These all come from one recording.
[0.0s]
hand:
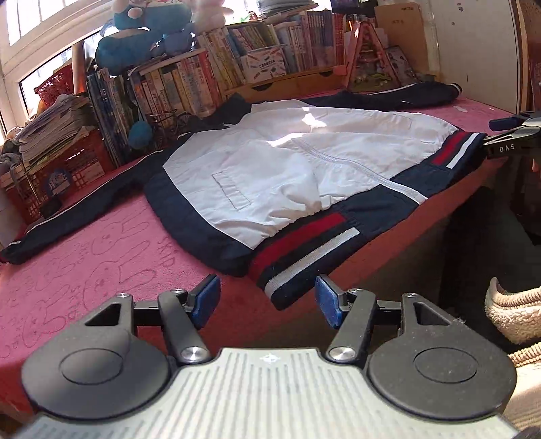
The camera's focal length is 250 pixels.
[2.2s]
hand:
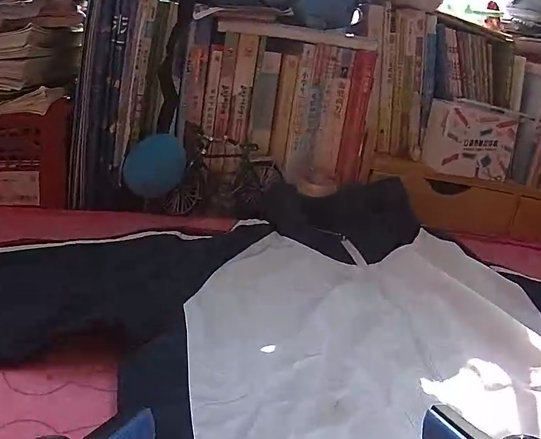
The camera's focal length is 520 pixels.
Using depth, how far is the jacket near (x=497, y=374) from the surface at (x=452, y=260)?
19.5 cm

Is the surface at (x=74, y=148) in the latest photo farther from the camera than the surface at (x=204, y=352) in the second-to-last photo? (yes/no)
yes

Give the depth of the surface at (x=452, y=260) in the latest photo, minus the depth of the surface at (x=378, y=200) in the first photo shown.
33.6 cm

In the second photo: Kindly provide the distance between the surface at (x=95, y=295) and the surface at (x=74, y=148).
23.7 cm

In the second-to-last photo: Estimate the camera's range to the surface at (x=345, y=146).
32.1 cm

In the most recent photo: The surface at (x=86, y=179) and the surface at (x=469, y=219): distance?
50.5 cm

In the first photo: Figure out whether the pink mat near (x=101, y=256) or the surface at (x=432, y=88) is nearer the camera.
the pink mat near (x=101, y=256)

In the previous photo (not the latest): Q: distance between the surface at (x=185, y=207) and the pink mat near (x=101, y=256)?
13.1 cm

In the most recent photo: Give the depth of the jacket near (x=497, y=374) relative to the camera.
37.3 cm

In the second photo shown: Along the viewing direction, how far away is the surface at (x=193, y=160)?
62.6 cm

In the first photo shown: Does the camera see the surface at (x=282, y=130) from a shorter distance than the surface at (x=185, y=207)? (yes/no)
no

